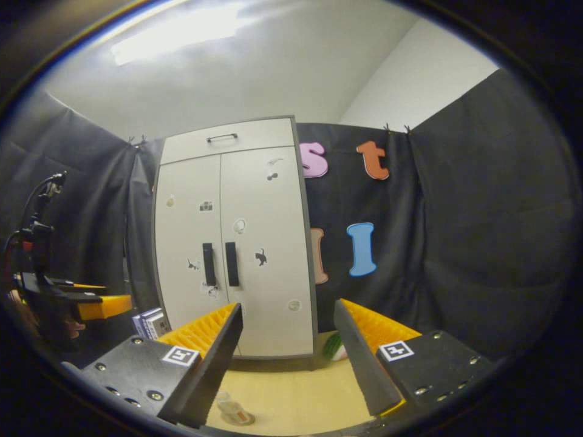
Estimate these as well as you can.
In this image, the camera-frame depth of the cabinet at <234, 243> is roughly 53 centimetres.
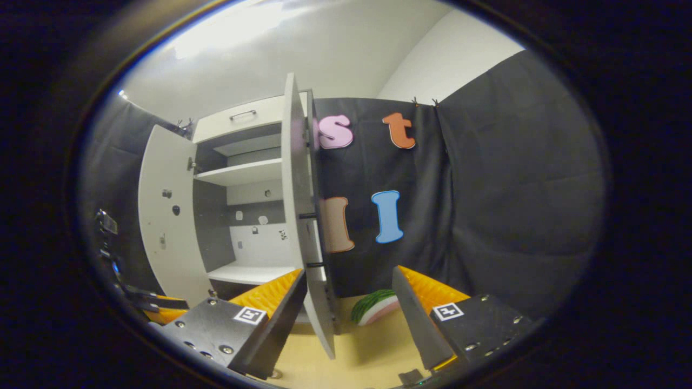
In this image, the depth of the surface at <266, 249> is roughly 71 centimetres.
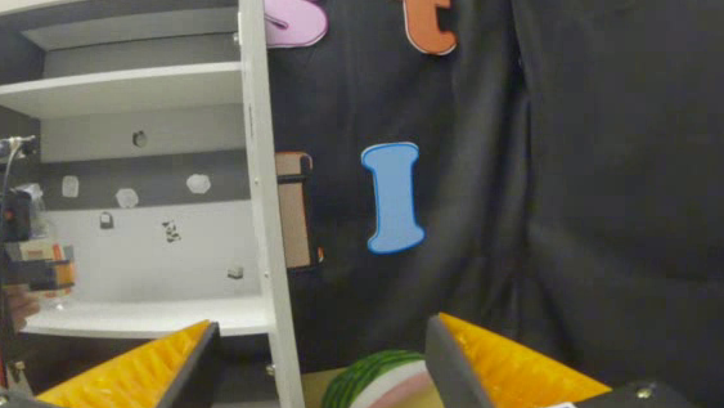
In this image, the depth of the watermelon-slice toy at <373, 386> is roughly 78 centimetres.
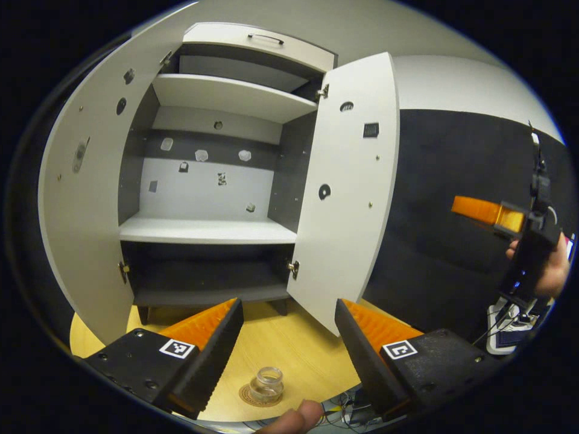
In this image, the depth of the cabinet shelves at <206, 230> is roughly 49 centimetres.
